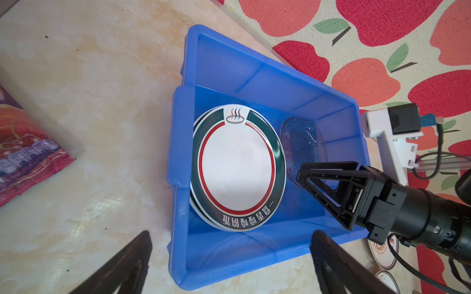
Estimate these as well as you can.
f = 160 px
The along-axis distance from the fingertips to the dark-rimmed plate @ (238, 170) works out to 16 cm.
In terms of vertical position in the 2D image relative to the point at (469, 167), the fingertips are further down.
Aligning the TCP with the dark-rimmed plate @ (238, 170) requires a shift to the right.
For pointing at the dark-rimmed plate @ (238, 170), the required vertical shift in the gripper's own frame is down.
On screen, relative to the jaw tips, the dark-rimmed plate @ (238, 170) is higher.
